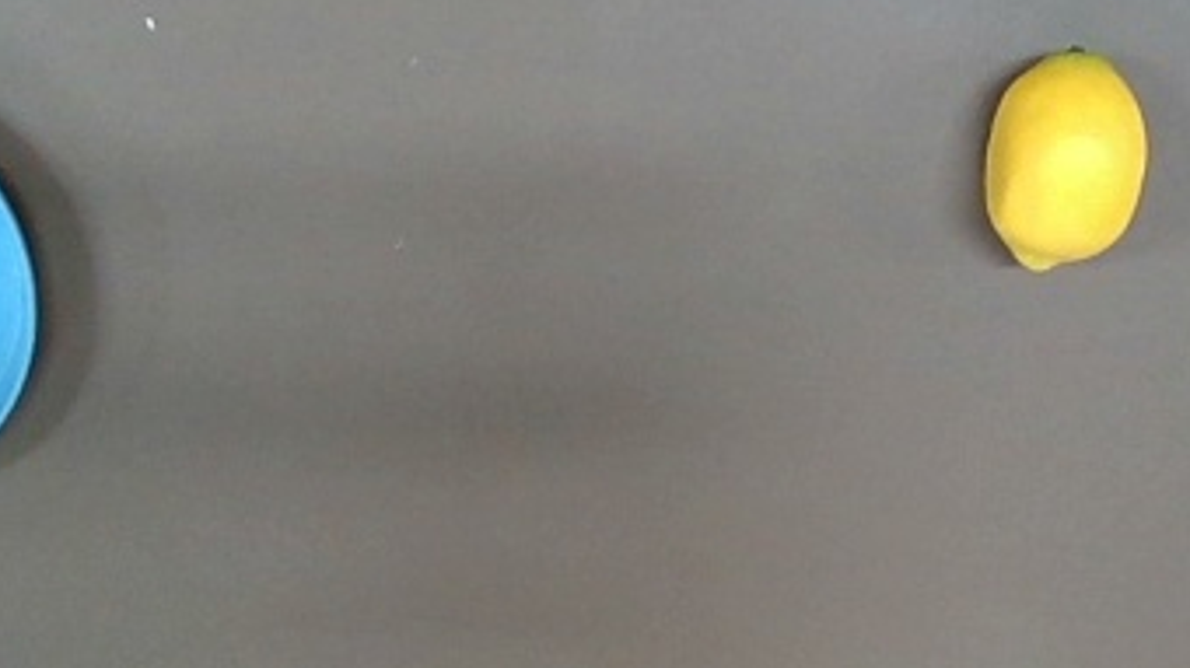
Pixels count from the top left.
- A hand reaching in from which edge of the photo is less likely to knock the small yellow lemon seen at column 1065, row 152, left or right?
- left
- Where, left or right, would the small yellow lemon seen at column 1065, row 152 be in a top-bottom flipped copy of the picture?
- right
